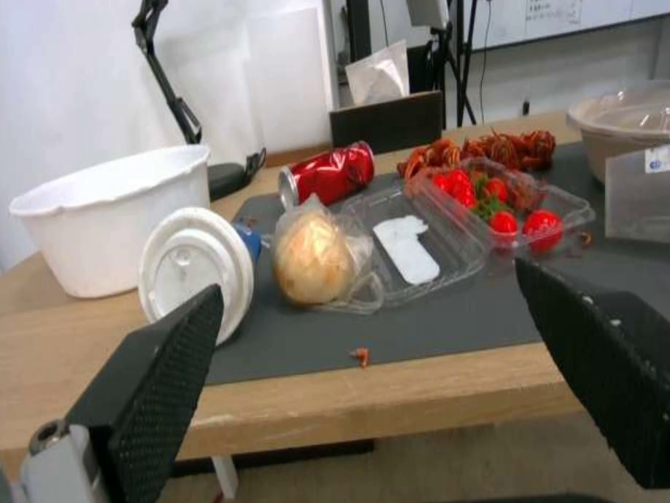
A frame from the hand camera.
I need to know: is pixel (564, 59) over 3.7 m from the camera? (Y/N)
N
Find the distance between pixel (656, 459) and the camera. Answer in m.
0.07 m
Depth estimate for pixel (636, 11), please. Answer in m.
2.34 m
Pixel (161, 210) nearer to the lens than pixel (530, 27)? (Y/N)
Y
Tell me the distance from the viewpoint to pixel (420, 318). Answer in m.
0.29 m
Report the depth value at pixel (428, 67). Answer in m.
2.25 m
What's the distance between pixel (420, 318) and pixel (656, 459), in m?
0.22 m
